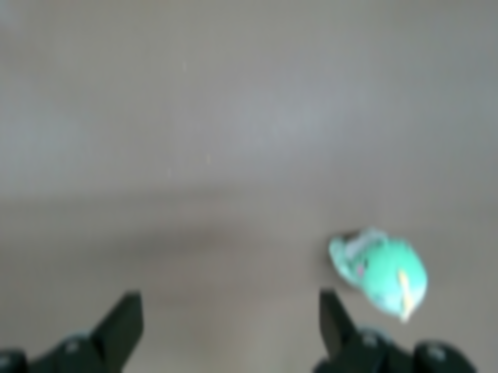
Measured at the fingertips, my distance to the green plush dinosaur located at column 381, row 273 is 0.348 metres.
